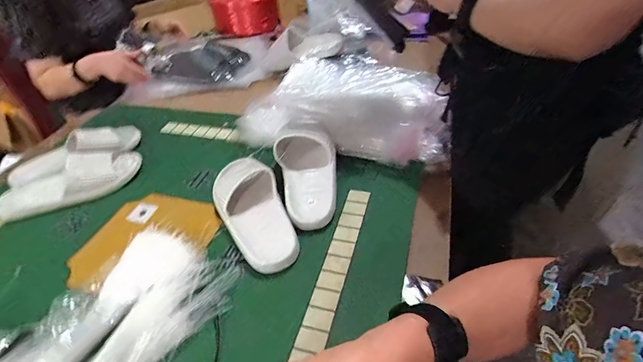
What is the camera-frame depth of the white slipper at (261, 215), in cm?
63.2
